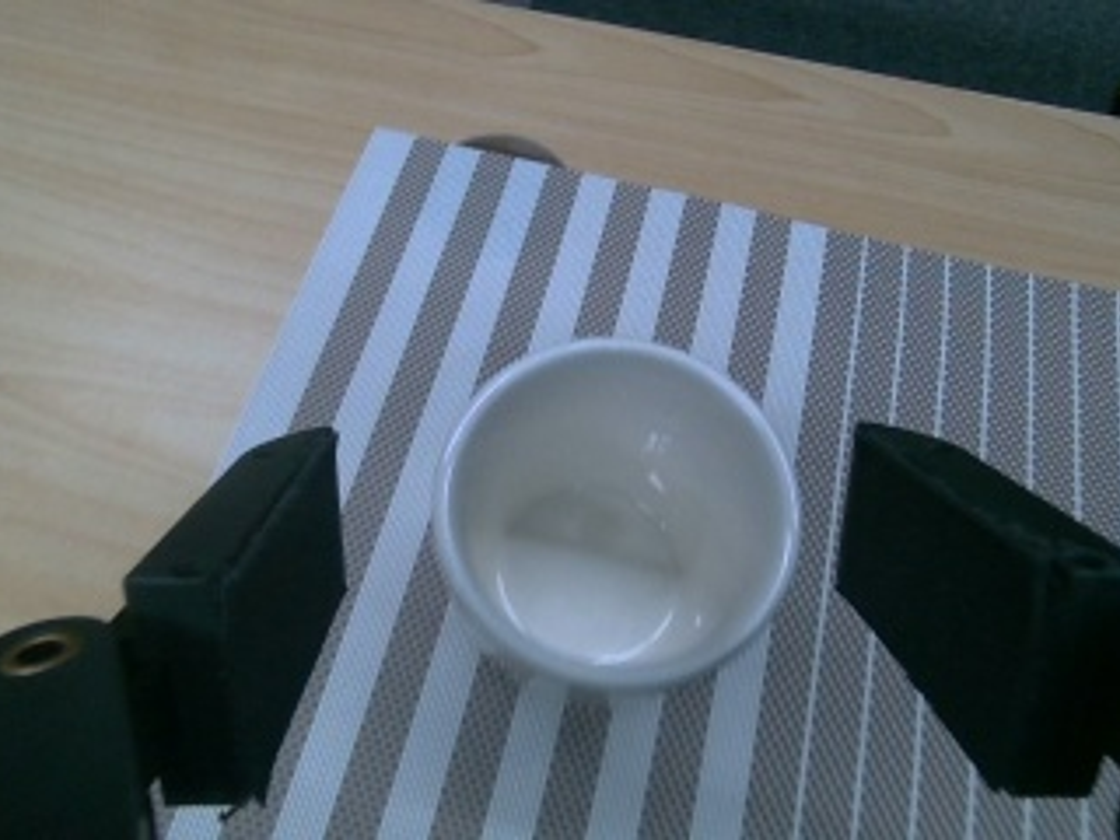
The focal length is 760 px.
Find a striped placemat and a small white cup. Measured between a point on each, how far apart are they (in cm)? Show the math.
Striped placemat: at (925, 334), depth ≈ 22.6 cm
Small white cup: at (617, 509), depth ≈ 18.5 cm
Offset across the image ≈ 10.8 cm
Depth offset = 22.6 - 18.5 = 4.1 cm
Straight-line distance = √(offset across the image² + depth offset²) = √(10.8² + 4.1²) = 11.6 cm
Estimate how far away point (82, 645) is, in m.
0.06
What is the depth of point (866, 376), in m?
0.22
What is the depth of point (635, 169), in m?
0.25
